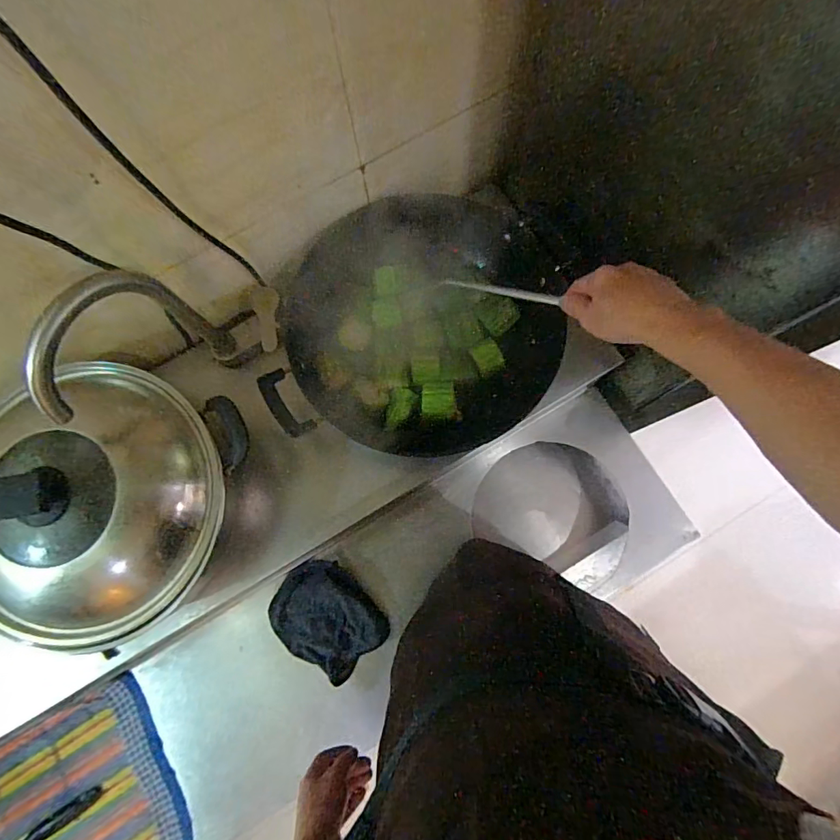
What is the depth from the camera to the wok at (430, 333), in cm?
71.1
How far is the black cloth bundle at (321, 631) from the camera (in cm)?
77.4
